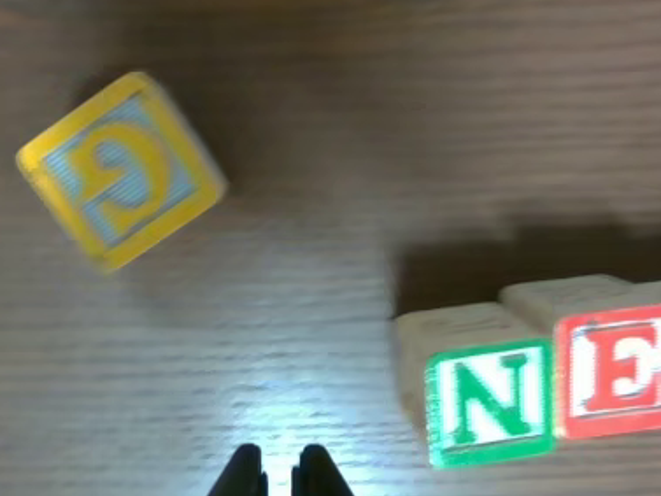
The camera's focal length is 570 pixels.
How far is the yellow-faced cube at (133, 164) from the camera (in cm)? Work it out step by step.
Real size ~ 3.2 cm
Opposite edges: (59, 218), (189, 125)
Apparent size = sqrt((189 - 59)**2 + (218 - 125)**2) = 160 px
Depth = focal length * real size / apparent size = 570 * 3.2 / 160 = 11.4 cm
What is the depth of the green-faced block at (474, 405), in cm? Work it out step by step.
Real size ~ 2.8 cm
Opposite edges: (428, 411), (551, 396)
Apparent size = sqrt((551 - 428)**2 + (411 - 396)**2) = 124 px
Depth = focal length * real size / apparent size = 570 * 2.8 / 124 = 12.9 cm
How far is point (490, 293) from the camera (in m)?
0.154
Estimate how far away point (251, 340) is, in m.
0.153
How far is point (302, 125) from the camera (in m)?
0.142
